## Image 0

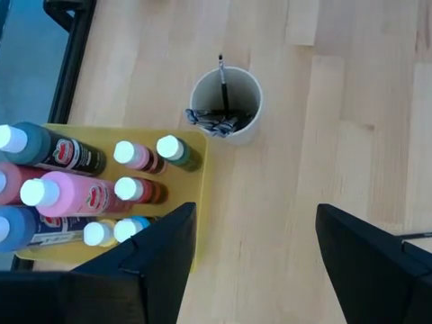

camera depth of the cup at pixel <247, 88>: 13.6 inches.
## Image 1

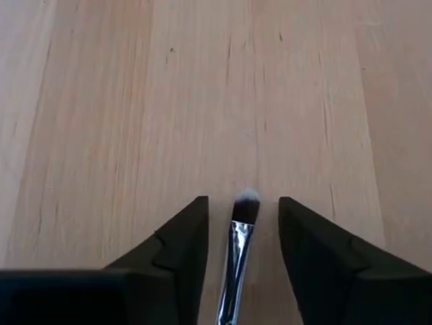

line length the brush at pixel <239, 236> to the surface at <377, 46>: 3.7 inches.
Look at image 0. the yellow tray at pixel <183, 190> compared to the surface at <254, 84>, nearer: The surface at <254, 84>.
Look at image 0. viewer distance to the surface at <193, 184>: 17.1 inches.
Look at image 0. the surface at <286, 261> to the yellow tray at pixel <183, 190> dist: 6.9 inches.
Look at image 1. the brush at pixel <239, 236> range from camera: 3.9 inches.
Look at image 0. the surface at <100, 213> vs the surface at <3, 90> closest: The surface at <100, 213>.
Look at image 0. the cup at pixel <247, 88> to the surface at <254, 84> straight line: 0.7 inches.
